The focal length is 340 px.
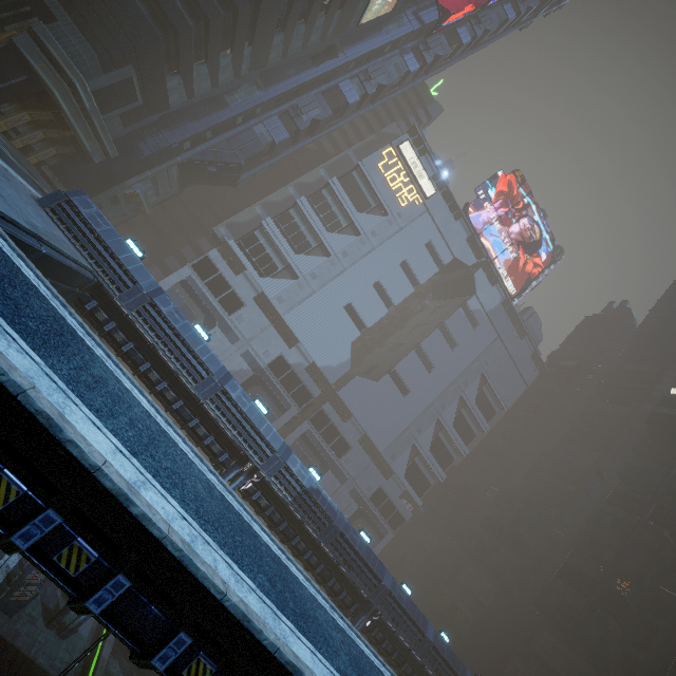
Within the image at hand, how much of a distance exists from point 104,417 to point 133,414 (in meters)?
1.43

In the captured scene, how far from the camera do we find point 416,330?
204 feet

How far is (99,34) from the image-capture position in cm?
2450

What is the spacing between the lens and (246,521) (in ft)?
28.2

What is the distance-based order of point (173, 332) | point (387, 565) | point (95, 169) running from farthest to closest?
1. point (387, 565)
2. point (95, 169)
3. point (173, 332)

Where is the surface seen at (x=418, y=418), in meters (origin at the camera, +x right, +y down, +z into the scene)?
(13.04, 13.04, 54.56)

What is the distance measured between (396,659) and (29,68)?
47.8m

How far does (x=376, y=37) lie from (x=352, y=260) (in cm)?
2801

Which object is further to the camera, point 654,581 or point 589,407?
point 589,407

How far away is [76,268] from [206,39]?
27506mm

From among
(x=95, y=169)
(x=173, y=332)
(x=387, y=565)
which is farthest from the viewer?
(x=387, y=565)

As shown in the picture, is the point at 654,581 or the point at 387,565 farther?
the point at 387,565

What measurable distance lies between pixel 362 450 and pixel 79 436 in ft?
163

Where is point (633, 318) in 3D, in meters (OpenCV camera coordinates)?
(68.18, -4.51, 78.06)

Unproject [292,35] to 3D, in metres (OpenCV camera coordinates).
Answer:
(-4.81, -31.67, 35.38)

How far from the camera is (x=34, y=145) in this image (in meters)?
27.5

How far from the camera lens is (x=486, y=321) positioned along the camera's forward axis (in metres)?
60.0

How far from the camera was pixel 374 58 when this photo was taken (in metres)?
45.8

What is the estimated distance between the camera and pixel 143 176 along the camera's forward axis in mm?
35312

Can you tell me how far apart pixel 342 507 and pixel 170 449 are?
48.1 metres

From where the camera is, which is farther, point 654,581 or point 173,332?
point 654,581

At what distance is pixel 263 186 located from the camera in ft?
196

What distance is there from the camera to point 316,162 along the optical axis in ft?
210
